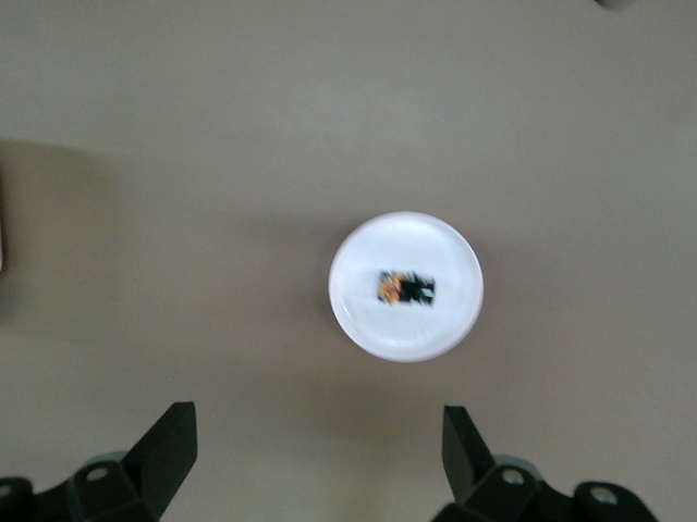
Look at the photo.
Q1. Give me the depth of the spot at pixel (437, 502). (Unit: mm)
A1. 588

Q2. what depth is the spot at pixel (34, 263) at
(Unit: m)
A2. 0.546

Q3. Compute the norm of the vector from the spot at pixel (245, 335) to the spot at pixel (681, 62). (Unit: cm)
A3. 59.5

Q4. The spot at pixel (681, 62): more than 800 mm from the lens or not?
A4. no

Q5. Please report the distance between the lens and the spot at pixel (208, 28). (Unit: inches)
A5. 18.6

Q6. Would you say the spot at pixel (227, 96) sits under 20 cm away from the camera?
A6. no

